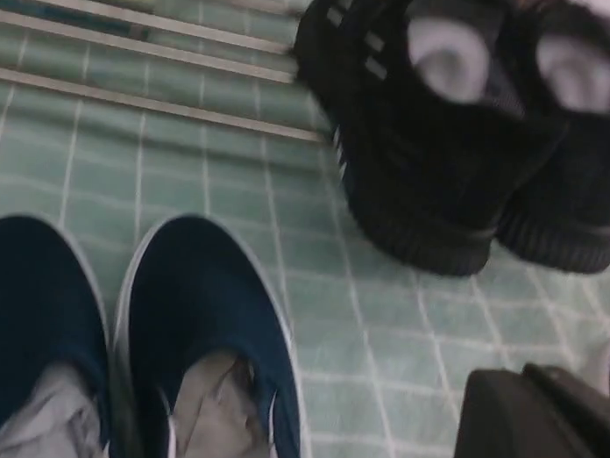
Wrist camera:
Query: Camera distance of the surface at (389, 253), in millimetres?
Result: 443 millimetres.
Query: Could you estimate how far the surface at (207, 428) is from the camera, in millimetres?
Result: 369 millimetres.
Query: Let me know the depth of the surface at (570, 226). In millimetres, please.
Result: 465 millimetres.
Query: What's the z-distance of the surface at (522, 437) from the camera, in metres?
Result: 0.100 metres.
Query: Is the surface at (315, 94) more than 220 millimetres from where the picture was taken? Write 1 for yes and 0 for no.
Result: 1
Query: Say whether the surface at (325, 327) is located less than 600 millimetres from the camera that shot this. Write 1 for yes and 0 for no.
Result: 1
